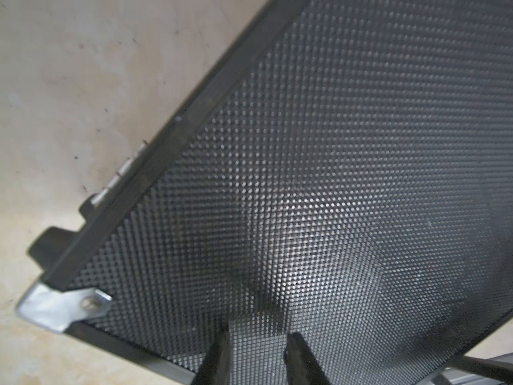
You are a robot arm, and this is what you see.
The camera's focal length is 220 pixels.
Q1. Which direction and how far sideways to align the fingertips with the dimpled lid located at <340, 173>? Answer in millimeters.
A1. Right 30 mm

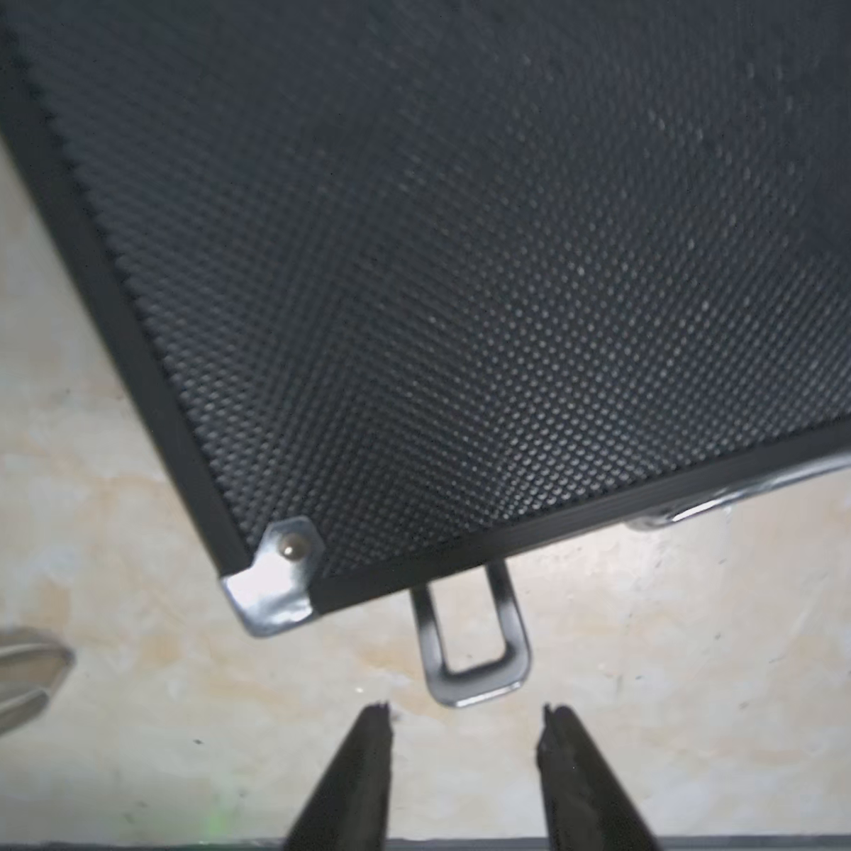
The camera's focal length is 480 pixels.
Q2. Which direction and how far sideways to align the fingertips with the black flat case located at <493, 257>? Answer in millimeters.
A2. Right 9 mm

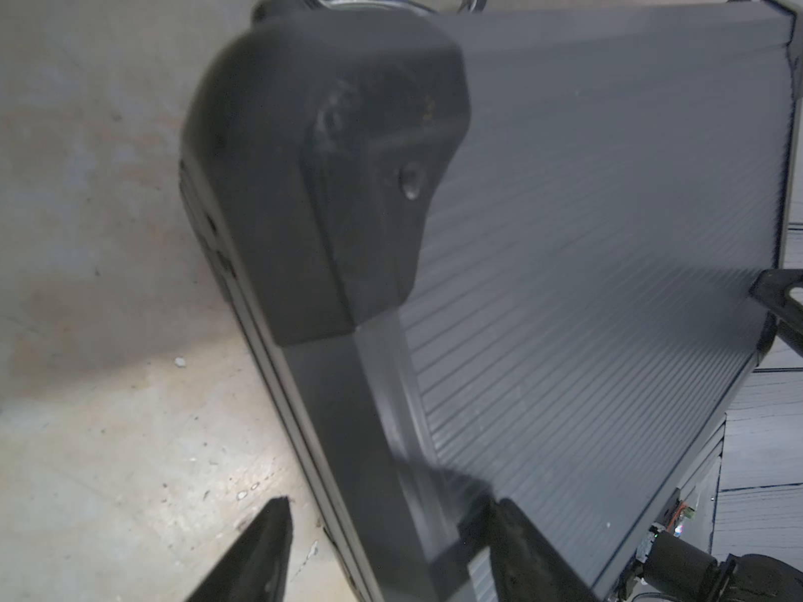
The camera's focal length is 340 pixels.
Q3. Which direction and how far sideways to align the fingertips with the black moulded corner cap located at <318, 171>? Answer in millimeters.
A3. Left 8 mm

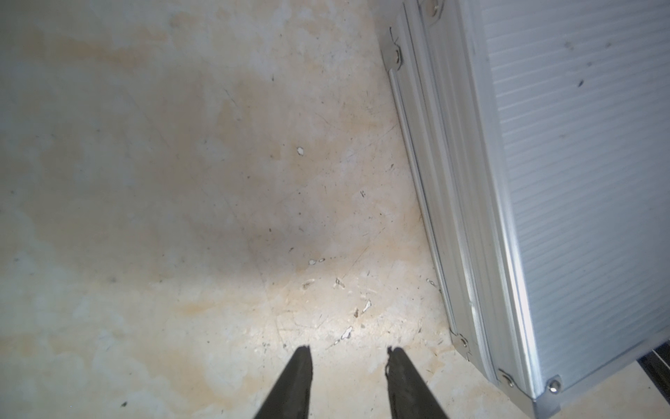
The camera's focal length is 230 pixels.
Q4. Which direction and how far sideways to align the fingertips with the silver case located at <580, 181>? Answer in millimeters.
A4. Right 110 mm

